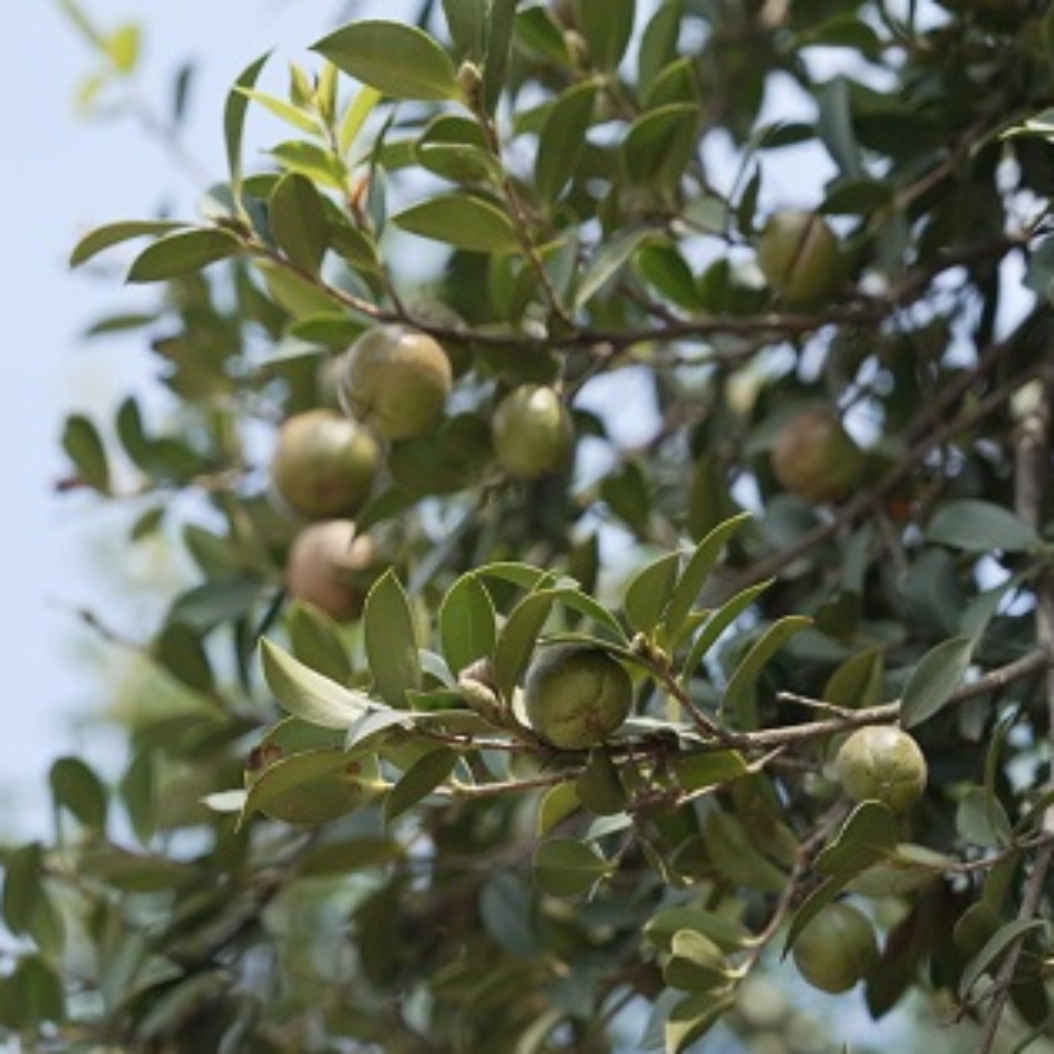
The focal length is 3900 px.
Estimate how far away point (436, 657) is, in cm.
119.4
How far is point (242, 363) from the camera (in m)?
1.67
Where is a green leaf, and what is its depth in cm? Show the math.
Position in the image: (393, 58)
Endpoints: (322, 38), (456, 81)
Span in pixels = √((456 - 322)² + (81 - 38)²) = 141 px
Actual span ≈ 4.7 cm
Distance from the camera = focal length · actual span / span in pixels = 3900 · 4.7 / 141 = 130.0 cm
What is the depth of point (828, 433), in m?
1.42
